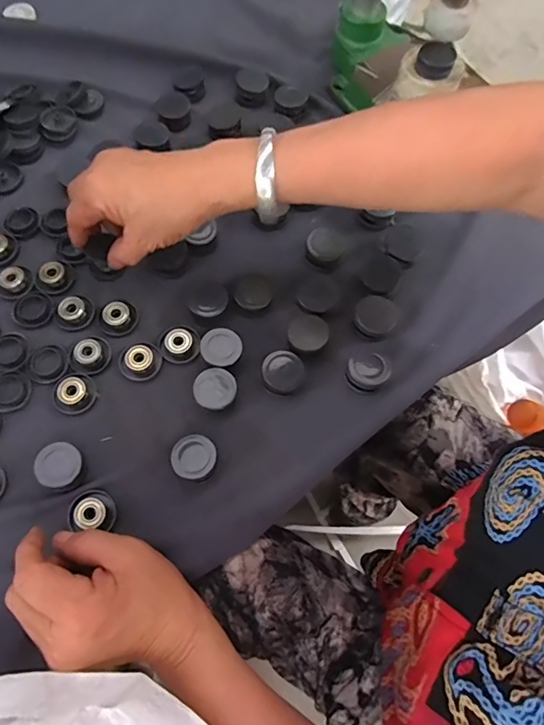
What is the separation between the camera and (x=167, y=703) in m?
0.25

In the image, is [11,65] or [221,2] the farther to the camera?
[221,2]

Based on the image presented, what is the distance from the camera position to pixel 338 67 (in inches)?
20.90

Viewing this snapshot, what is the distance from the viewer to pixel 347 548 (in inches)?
31.06

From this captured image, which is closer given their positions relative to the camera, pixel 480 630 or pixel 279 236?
pixel 480 630

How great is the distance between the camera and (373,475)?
51.5 centimetres

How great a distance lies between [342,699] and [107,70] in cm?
62.9

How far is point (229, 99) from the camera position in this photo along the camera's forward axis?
0.51 m

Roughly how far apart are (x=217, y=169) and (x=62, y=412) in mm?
210

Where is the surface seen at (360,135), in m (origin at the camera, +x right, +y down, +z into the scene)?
(0.053, -0.138, 0.309)

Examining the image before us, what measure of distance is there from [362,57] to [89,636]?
0.57 m

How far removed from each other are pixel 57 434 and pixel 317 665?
10.44 inches

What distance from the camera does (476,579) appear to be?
1.004 feet

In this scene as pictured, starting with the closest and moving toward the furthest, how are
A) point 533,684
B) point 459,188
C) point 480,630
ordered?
point 533,684
point 480,630
point 459,188

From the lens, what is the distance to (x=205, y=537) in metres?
0.32

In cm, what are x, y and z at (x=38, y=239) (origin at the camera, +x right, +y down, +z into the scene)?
(-21.1, -10.9, 42.4)

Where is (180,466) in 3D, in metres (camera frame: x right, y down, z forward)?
(-0.066, 0.075, 0.331)

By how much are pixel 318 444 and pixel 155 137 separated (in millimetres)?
334

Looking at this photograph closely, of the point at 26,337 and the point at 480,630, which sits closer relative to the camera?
the point at 480,630

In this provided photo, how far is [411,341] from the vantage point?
1.319 ft

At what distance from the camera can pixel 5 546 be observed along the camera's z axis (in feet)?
1.03

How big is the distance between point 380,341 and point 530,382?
591mm

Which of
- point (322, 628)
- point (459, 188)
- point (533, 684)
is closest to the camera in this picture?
point (533, 684)
